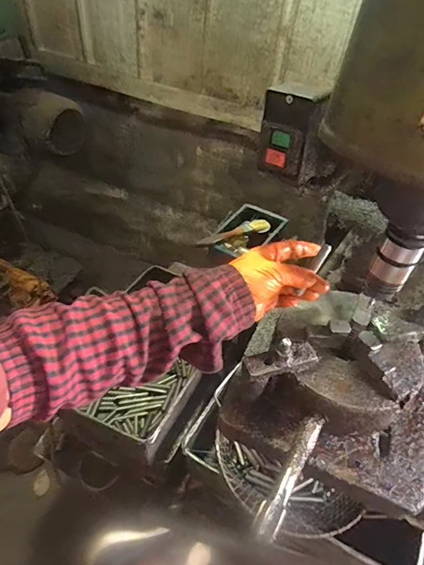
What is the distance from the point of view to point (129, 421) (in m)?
0.865

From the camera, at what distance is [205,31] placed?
120.4cm

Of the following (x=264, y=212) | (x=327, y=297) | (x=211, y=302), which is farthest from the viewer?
(x=264, y=212)

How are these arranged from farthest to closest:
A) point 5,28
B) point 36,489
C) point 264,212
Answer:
point 36,489 > point 5,28 > point 264,212

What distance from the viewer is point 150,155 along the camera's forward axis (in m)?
1.639

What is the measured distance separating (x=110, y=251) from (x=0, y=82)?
1.214 meters

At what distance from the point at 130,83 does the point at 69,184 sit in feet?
2.117

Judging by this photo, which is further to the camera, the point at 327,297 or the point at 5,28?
the point at 5,28

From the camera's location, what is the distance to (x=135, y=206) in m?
1.952

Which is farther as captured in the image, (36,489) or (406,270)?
(36,489)

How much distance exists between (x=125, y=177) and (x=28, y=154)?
53.3 cm

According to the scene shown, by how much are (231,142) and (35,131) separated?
0.666 metres

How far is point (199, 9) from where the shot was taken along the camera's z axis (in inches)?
45.82

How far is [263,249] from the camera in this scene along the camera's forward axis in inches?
18.98

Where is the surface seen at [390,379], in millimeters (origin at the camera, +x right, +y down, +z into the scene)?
(220, 120, 476)

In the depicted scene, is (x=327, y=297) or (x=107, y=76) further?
(x=107, y=76)

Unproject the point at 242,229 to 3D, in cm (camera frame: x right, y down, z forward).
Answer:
(5.8, -10.1, 73.0)

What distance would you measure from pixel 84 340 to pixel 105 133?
1.315m

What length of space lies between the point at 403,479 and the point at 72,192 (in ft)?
5.990

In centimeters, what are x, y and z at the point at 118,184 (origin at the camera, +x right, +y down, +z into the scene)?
(-44.0, -46.1, 181.9)

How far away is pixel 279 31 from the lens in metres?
1.107

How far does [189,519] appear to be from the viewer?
35.11 inches

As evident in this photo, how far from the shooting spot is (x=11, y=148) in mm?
1208
